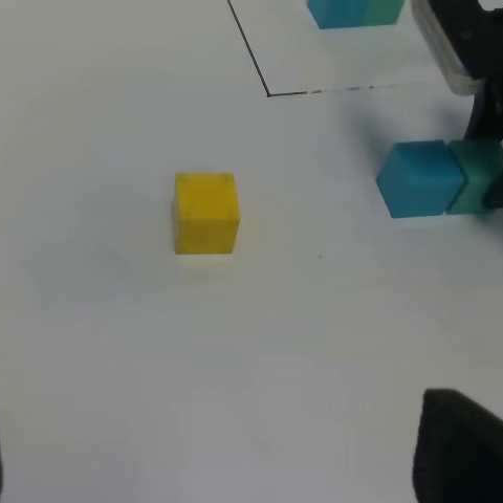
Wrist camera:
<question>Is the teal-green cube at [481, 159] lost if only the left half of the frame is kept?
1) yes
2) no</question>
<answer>1</answer>
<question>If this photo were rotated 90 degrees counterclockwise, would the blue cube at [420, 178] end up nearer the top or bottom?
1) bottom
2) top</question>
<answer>2</answer>
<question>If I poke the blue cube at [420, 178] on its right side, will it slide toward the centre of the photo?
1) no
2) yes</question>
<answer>2</answer>
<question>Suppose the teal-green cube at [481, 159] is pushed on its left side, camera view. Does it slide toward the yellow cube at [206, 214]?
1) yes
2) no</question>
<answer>2</answer>
